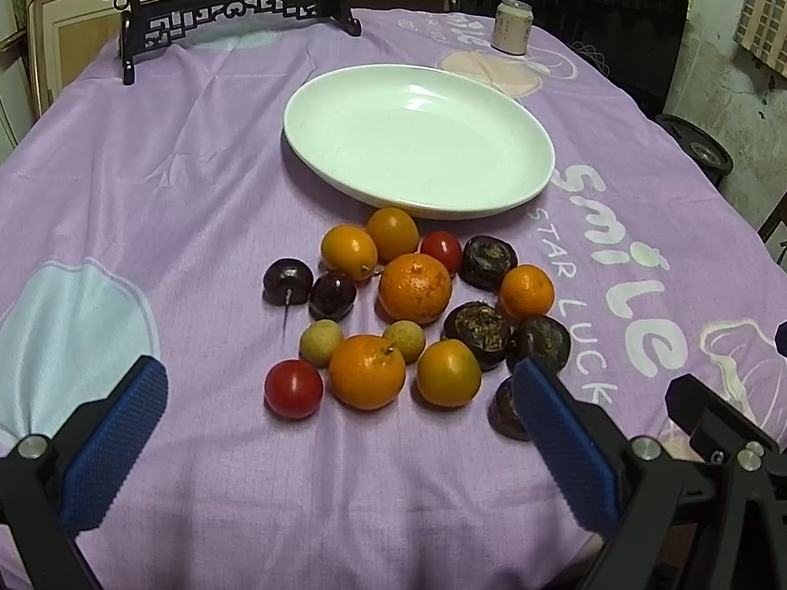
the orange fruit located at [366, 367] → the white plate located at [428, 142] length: 26.4 cm
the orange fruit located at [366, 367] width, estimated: 3.9 cm
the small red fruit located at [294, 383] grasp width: 3.0 cm
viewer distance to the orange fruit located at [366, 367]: 20.6 cm
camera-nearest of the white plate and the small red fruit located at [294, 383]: the small red fruit
